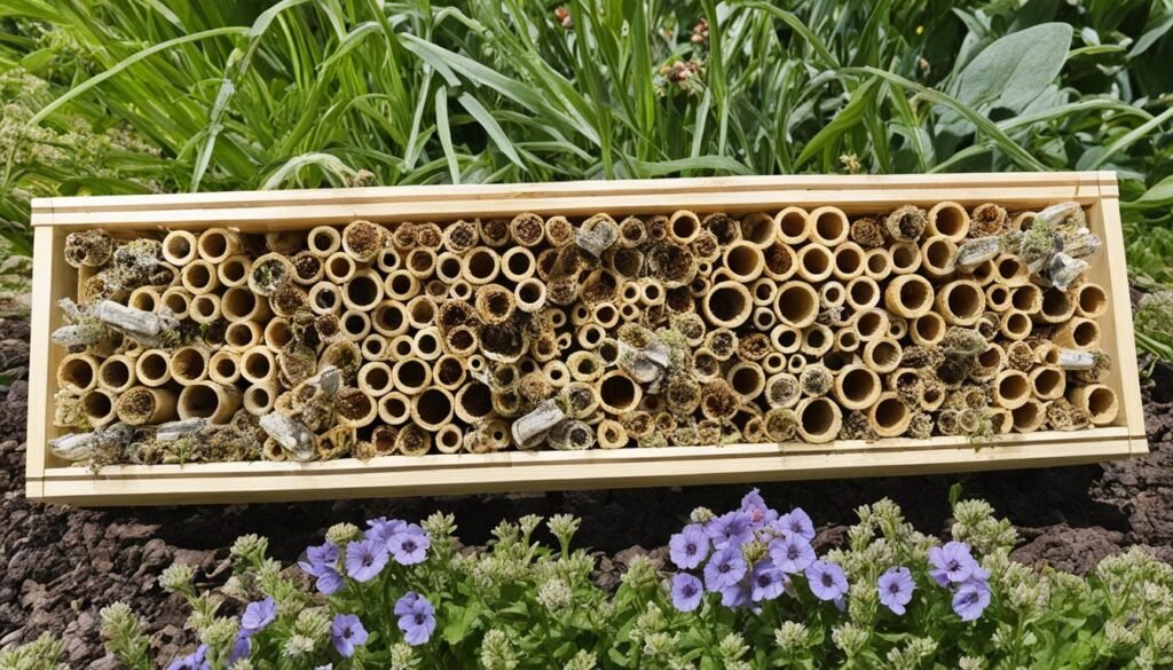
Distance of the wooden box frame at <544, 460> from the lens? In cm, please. 53.4 cm
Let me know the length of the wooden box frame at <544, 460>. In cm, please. 53.5 cm
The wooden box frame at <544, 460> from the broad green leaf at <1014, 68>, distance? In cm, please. 34.2 cm
